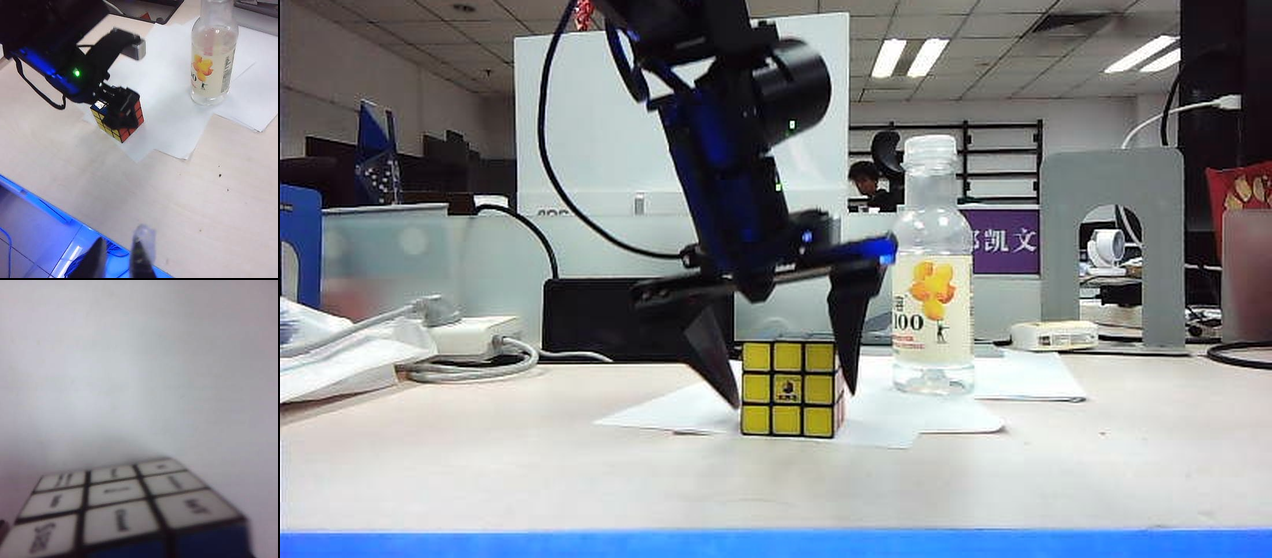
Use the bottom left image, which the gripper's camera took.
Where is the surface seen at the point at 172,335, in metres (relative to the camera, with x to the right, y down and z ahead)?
(0.015, -0.036, 0.114)

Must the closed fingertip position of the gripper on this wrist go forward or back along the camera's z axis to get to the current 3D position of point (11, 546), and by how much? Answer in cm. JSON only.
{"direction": "back", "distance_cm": 3.7}

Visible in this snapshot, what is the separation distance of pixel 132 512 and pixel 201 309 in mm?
91

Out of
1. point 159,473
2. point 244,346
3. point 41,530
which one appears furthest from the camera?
point 244,346

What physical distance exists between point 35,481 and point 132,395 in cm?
5.4

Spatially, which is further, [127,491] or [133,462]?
[133,462]

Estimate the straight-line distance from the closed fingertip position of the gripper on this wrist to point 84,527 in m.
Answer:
0.037

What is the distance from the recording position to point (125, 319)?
0.359 feet

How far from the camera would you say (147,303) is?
4.36 inches

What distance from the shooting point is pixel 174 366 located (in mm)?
115

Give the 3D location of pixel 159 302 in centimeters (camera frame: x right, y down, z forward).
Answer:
(0.9, -4.9, 11.2)

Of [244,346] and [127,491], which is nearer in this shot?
[127,491]

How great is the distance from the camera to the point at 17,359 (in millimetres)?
103

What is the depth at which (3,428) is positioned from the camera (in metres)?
0.104

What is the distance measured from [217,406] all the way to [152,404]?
0.030 meters

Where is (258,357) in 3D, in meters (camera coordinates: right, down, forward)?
(0.055, -0.028, 0.122)

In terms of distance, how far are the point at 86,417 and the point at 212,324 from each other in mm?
69

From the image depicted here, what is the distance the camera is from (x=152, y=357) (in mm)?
113

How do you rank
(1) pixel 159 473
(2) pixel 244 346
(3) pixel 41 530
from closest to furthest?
(3) pixel 41 530, (1) pixel 159 473, (2) pixel 244 346

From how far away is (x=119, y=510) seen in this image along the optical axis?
67 mm

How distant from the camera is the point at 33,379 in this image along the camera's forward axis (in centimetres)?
10.5

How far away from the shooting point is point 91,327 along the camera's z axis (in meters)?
0.107

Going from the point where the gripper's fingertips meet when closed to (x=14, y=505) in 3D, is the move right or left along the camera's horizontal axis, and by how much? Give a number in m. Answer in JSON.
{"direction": "left", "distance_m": 0.040}

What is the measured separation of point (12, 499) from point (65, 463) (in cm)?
2.5

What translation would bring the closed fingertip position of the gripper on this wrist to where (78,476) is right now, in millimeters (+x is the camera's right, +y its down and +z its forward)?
(-13, -15, 9)
